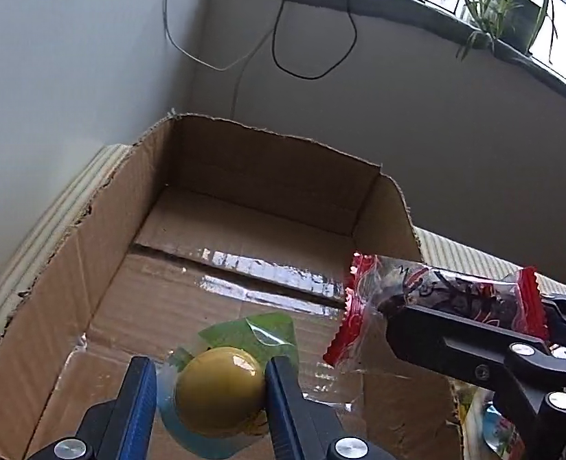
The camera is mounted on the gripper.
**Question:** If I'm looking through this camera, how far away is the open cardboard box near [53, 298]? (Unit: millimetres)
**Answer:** About 151 mm from the camera.

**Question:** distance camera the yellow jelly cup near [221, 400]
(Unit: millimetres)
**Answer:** Close to 103 mm.

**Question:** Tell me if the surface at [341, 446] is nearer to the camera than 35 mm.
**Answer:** no

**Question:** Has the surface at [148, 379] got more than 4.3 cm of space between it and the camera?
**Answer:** yes

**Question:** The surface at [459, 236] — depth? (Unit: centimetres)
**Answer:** The camera is 82.3 cm from the surface at [459, 236].

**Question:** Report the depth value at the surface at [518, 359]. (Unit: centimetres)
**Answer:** 9.2 cm, roughly.

